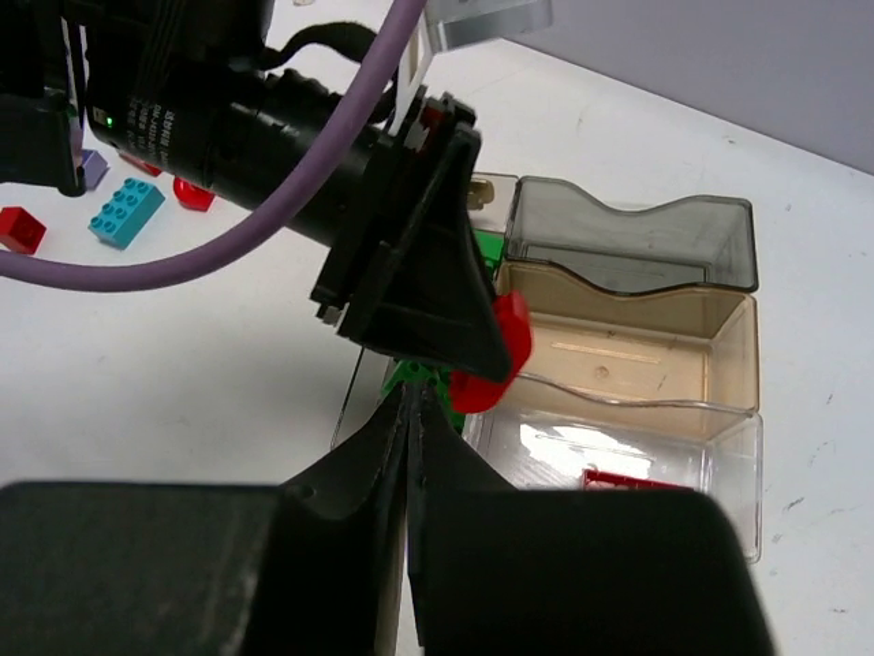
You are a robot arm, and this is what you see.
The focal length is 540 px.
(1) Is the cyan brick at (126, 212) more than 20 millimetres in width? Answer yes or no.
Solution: Yes.
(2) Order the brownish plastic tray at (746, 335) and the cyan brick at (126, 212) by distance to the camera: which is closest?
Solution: The brownish plastic tray.
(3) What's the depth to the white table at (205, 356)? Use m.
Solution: Roughly 0.428 metres.
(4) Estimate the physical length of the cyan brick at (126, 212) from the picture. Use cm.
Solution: Roughly 6.8 centimetres.
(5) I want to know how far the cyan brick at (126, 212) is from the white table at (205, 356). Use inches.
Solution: Roughly 6.7 inches.
